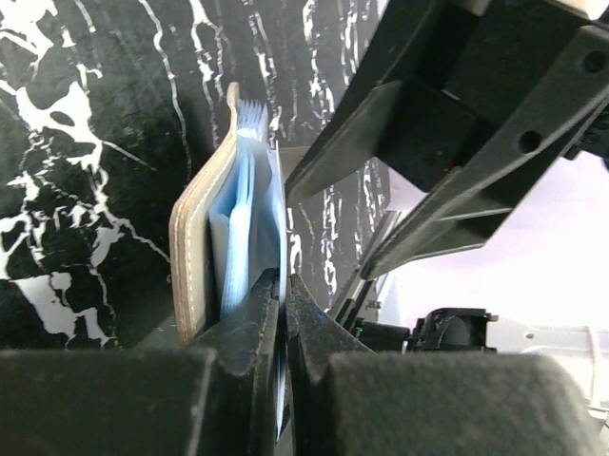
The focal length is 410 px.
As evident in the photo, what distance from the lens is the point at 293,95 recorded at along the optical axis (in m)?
0.319

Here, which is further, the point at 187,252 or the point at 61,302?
the point at 61,302

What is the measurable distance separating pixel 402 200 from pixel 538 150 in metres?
0.526

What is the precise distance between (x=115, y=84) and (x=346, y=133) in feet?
0.330

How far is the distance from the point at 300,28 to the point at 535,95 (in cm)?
21.6

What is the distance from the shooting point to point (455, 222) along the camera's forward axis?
0.201m

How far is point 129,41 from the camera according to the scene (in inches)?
6.77

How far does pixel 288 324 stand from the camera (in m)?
0.094

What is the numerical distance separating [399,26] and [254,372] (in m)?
0.171

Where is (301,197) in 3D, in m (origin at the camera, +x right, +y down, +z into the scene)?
(-0.002, -0.015, 0.195)

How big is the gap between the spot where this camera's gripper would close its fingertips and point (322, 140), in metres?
0.072

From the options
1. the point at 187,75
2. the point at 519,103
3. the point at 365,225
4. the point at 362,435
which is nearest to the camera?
the point at 362,435

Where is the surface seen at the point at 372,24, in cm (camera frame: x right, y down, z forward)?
(8.4, -25.2, 51.1)

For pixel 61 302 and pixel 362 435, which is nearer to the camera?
pixel 362 435

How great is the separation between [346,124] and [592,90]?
0.301 feet

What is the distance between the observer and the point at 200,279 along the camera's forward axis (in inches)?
3.49

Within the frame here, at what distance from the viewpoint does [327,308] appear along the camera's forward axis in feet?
1.343

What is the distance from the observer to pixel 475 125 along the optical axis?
198mm

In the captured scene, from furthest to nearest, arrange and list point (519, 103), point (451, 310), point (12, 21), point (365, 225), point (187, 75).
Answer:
point (365, 225) → point (451, 310) → point (187, 75) → point (519, 103) → point (12, 21)

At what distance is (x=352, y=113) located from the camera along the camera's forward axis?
0.186 m

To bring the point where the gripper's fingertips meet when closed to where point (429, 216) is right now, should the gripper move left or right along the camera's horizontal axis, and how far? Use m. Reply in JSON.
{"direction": "right", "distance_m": 0.059}

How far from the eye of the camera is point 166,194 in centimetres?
19.6

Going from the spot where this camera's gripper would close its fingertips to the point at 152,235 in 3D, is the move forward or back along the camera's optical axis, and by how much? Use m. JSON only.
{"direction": "forward", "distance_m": 0.040}

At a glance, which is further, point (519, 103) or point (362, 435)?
point (519, 103)

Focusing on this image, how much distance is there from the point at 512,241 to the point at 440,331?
0.998 feet

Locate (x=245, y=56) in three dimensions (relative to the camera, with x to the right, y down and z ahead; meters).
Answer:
(-0.037, -0.107, 0.255)

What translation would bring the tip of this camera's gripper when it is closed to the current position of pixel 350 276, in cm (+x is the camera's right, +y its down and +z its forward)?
(6.1, 3.7, 32.4)
